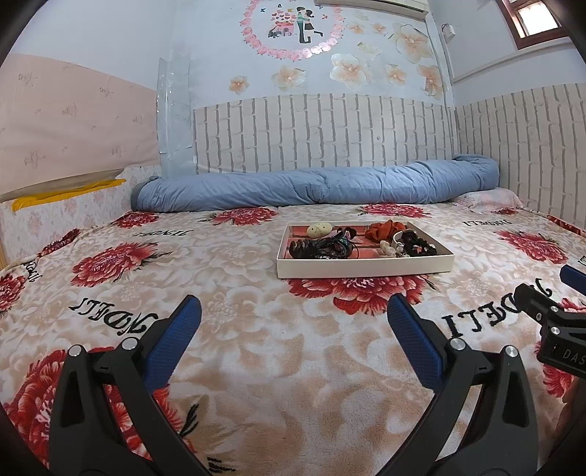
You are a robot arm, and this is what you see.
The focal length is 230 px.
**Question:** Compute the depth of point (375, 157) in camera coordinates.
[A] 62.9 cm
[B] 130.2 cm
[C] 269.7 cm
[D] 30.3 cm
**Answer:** [B]

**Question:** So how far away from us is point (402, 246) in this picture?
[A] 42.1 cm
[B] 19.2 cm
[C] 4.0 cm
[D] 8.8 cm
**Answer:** [A]

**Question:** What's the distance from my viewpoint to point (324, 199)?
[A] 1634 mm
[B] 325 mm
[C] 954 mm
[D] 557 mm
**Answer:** [C]

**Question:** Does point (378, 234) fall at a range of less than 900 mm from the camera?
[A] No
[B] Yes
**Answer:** [B]

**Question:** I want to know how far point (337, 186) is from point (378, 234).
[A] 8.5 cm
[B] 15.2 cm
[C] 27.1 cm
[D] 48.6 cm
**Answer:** [D]

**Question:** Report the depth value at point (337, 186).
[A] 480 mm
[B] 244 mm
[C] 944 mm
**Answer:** [C]

